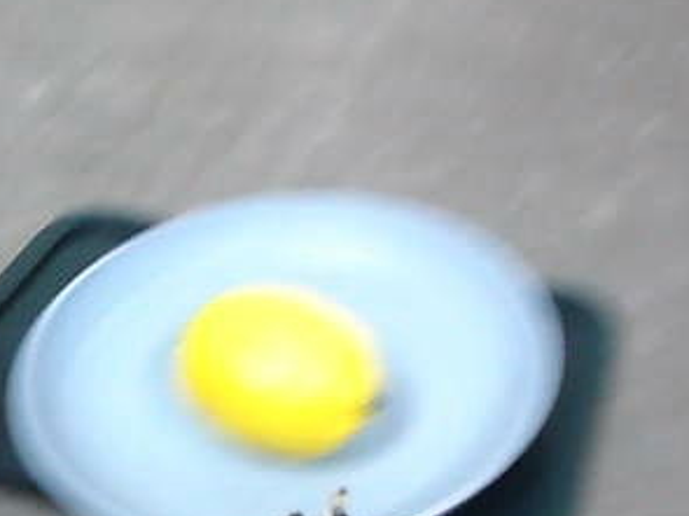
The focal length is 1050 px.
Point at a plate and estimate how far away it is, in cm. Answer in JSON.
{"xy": [475, 307], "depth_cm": 42.2}
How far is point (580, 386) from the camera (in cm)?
40.7
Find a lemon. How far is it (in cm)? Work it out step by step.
Pixel: (279, 372)
Endpoints: (195, 315), (364, 423)
Span in pixels = √((364 - 195)² + (423 - 315)²) = 201 px
Actual span ≈ 7.0 cm
Depth = focal length · actual span / span in pixels = 1050 · 7.0 / 201 = 36.6 cm
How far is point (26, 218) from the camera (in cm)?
52.9
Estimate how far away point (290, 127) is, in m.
0.583
